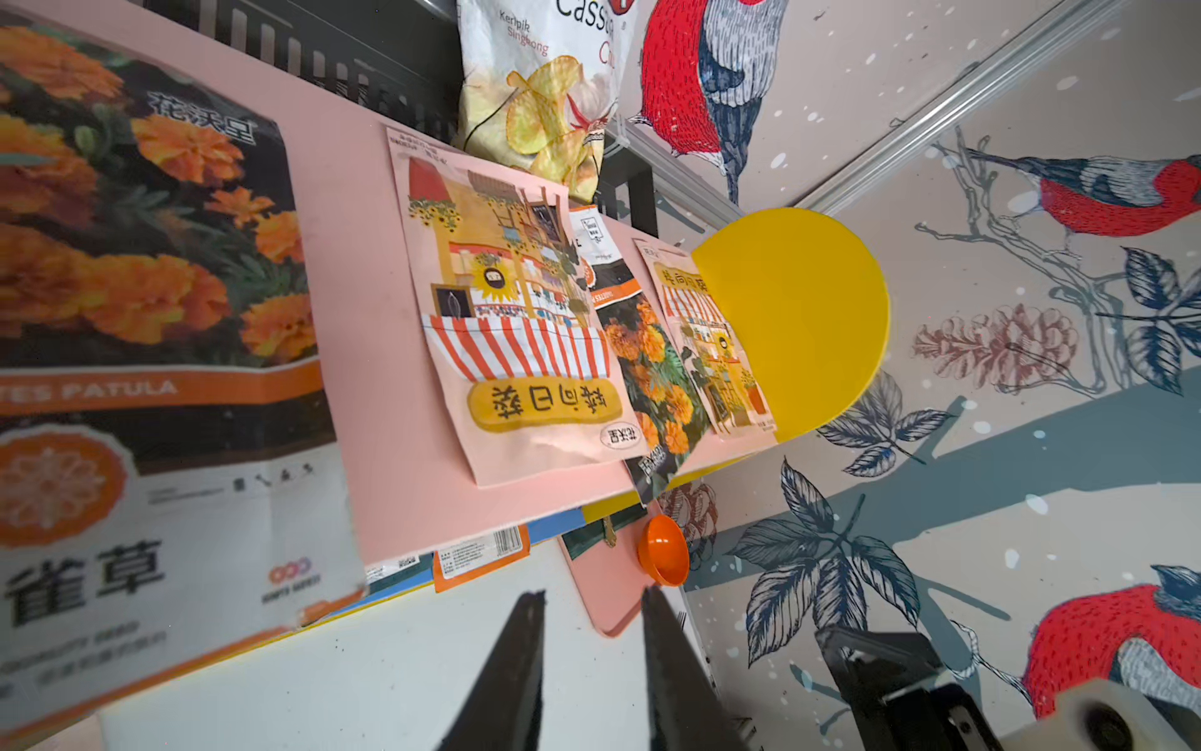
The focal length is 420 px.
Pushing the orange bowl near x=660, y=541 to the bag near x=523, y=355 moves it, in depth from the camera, closer
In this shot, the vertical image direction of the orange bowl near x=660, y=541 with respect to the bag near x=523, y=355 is down.
